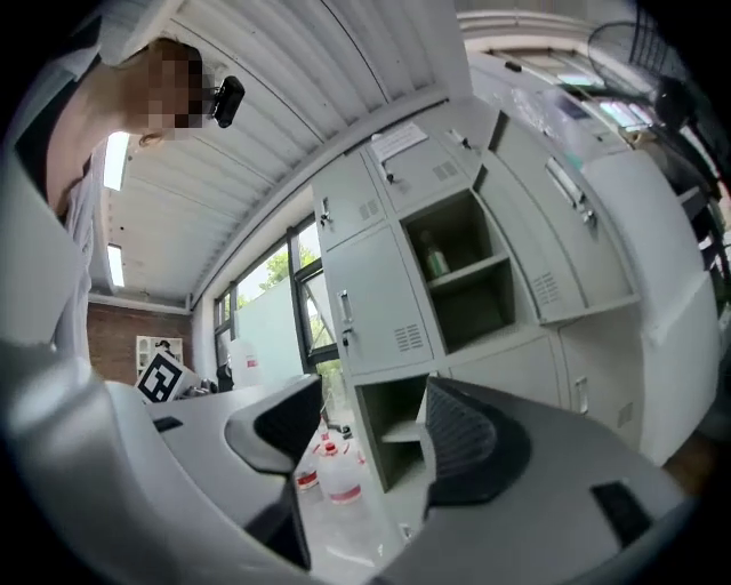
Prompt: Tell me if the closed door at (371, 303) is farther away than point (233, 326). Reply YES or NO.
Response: NO.

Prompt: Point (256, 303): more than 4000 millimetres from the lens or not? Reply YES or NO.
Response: NO.

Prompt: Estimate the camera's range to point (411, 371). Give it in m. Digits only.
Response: 0.430

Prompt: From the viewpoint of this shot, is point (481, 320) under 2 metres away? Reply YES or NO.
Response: YES.

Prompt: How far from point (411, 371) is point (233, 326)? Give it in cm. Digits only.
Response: 305.3

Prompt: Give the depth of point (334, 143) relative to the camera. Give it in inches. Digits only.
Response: 51.2

